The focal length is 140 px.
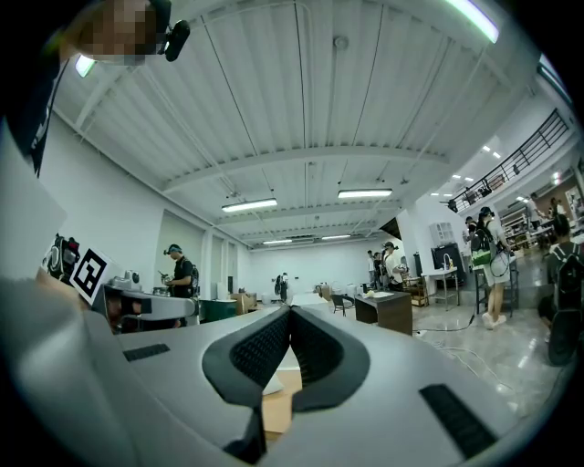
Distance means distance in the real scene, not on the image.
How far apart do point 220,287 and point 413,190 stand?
243.52 inches

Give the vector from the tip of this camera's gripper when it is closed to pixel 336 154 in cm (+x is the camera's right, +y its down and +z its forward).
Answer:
(65.6, -122.5, 161.7)

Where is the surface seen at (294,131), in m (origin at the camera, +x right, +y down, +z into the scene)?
(0.049, -1.386, 1.545)

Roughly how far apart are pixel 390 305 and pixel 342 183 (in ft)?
7.750

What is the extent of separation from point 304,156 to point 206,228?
330.4 cm

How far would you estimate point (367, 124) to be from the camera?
4.548ft

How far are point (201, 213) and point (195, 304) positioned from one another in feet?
12.144

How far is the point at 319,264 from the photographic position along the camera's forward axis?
16.382 ft

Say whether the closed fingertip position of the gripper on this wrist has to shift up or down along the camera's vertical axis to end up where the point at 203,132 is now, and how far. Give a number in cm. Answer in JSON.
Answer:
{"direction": "up", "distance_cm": 140.3}

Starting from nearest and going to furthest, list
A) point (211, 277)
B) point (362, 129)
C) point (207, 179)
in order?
point (362, 129) → point (207, 179) → point (211, 277)

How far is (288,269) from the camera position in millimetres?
5000

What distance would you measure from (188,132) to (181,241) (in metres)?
2.450

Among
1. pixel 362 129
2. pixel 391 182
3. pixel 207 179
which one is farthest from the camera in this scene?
pixel 391 182

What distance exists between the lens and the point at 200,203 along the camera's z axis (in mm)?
2854

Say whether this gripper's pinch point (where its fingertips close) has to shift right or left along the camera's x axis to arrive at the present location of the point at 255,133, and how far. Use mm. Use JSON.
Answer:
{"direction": "left", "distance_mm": 458}

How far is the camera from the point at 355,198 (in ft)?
10.728

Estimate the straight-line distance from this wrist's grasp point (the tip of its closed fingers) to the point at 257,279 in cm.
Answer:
526.5

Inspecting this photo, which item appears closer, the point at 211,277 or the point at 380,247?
the point at 211,277

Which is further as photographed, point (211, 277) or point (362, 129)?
point (211, 277)

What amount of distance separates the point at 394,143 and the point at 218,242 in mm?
5177

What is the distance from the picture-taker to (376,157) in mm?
1704

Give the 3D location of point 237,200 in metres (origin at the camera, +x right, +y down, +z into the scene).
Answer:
(-1.209, -0.841, 2.964)

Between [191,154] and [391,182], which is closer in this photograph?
[191,154]

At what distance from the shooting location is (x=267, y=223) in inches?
166.17

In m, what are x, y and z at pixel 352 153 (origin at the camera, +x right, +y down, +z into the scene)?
(0.899, -1.207, 1.707)

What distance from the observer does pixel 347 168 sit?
2223 millimetres

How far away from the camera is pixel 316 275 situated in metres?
4.898
